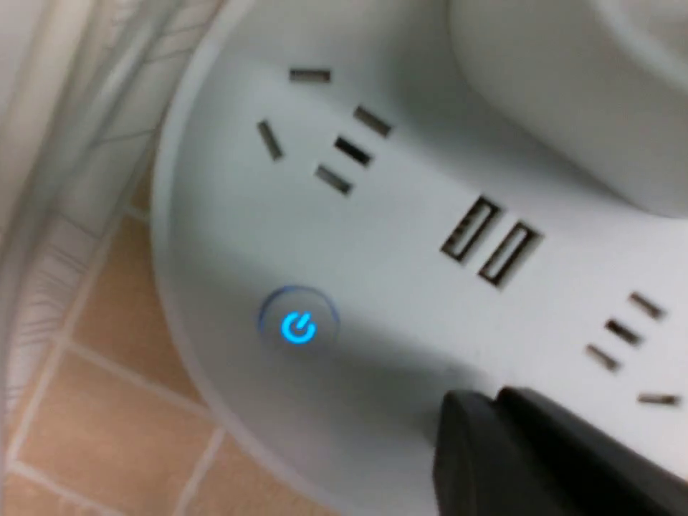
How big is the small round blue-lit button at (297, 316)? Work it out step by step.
Actual span ≈ 1.6 cm
Endpoints: (260, 314), (338, 319)
Span in pixels = √((338 - 260)² + (319 - 314)²) = 78 px
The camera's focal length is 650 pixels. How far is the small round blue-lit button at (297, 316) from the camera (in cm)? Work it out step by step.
Depth = focal length × actual span / span in pixels = 650 × 1.6 / 78 = 13.3 cm
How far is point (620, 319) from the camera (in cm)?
12.8
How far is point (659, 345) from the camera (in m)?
0.129
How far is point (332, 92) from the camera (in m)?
0.122
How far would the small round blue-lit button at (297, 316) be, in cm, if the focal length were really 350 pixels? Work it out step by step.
Depth = focal length × actual span / span in pixels = 350 × 1.6 / 78 = 7.2 cm
